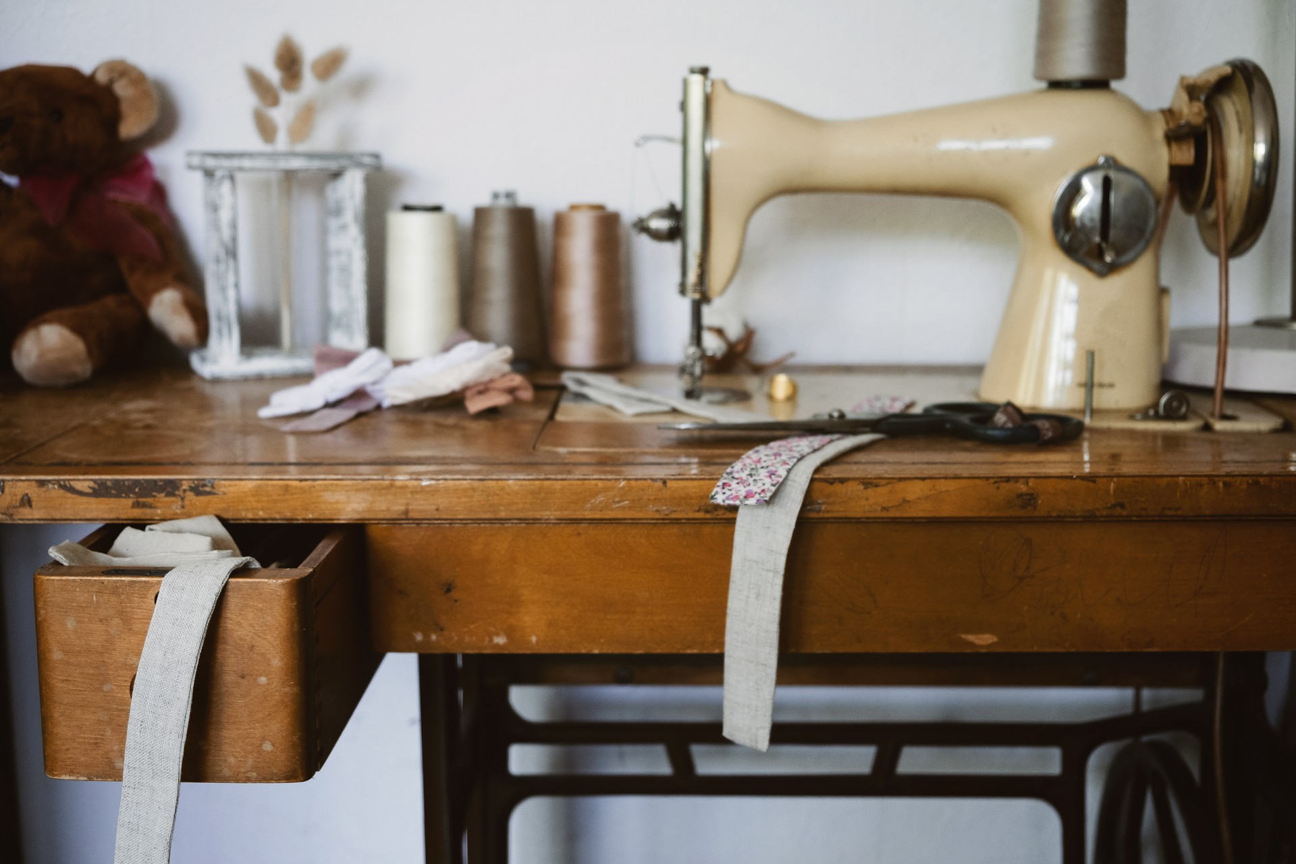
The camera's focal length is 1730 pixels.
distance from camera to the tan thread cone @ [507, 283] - 128 centimeters
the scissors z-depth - 104 centimeters
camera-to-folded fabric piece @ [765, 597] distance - 95 centimeters
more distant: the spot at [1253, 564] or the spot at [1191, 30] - The spot at [1191, 30]
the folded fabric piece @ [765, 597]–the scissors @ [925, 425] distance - 17 centimeters
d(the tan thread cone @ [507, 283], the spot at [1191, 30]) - 56 centimeters
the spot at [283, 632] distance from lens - 88 centimeters
